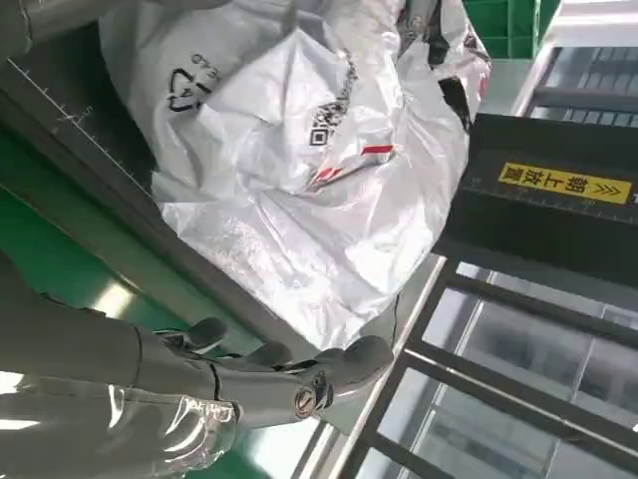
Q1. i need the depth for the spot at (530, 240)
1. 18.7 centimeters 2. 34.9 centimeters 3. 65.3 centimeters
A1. 2. 34.9 centimeters

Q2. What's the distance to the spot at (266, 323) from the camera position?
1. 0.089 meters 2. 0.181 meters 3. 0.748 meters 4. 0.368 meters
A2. 4. 0.368 meters

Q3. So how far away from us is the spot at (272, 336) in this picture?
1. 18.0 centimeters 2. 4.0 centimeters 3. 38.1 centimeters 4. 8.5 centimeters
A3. 3. 38.1 centimeters

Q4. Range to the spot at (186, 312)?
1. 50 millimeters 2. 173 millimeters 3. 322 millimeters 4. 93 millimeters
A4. 3. 322 millimeters

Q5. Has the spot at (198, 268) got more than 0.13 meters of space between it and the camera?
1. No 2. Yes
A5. 2. Yes

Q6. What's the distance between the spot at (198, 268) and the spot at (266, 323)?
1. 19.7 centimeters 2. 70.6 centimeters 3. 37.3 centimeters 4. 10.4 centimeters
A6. 4. 10.4 centimeters

